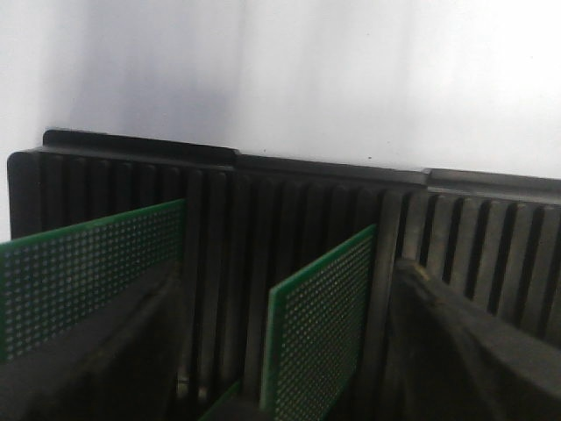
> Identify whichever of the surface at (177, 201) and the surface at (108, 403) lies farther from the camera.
The surface at (177, 201)
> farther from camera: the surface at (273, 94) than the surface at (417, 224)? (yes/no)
Yes
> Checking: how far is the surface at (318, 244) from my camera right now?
16.7 cm
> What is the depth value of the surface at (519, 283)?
16.1 cm
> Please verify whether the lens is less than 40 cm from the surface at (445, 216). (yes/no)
Yes
